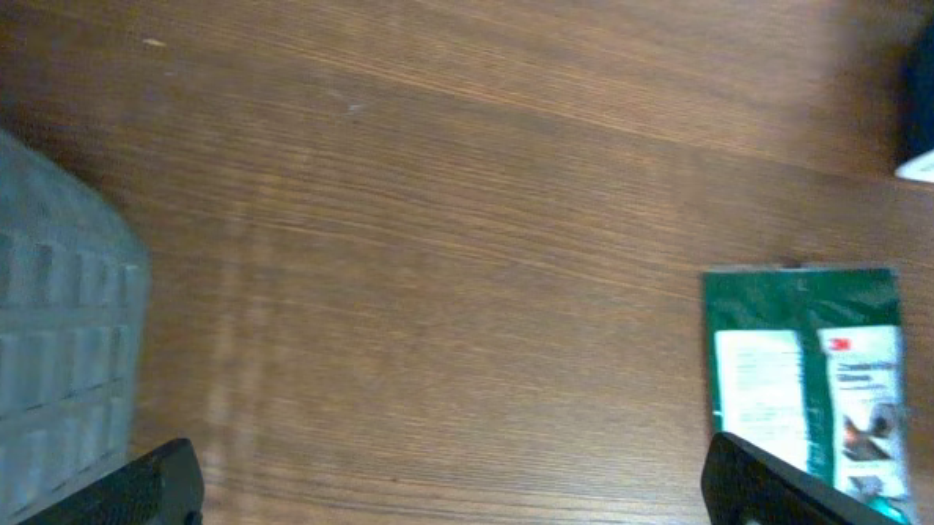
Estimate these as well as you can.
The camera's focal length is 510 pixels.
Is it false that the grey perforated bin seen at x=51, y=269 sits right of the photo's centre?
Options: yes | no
yes
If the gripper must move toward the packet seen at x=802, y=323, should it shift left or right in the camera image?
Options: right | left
right
